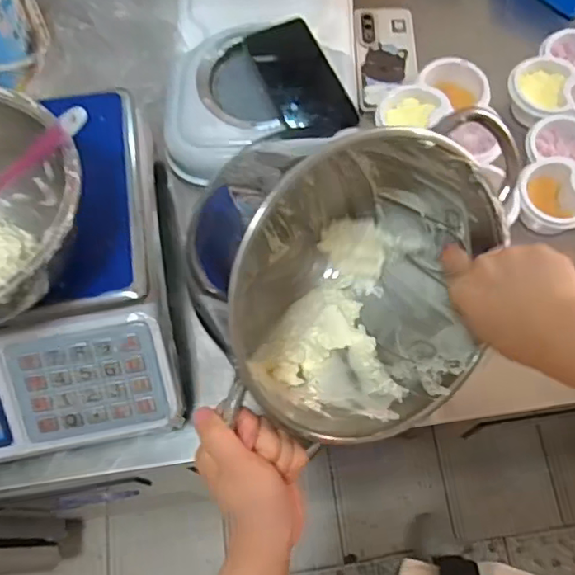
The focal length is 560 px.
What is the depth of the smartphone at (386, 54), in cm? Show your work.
Edge pixels: (366, 8), (373, 112)
Physical size parallel to the image plane: about 13.1 cm
Apparent size = sqrt((373 - 366)^2 + (112 - 8)^2) = 104 px
Depth = focal length * physical size / apparent size = 560 * 13.1 / 104 = 70.5 cm
